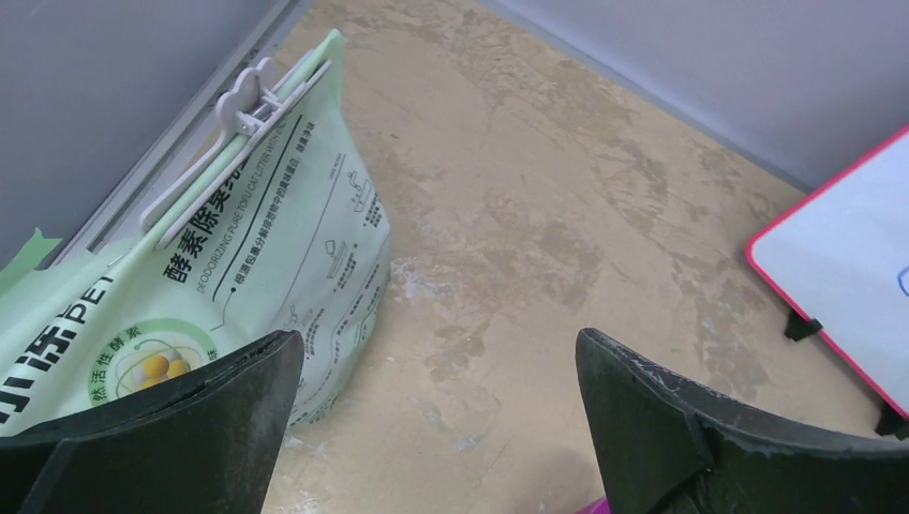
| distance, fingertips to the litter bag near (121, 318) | 13.5cm |
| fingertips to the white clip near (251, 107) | 15.0cm |
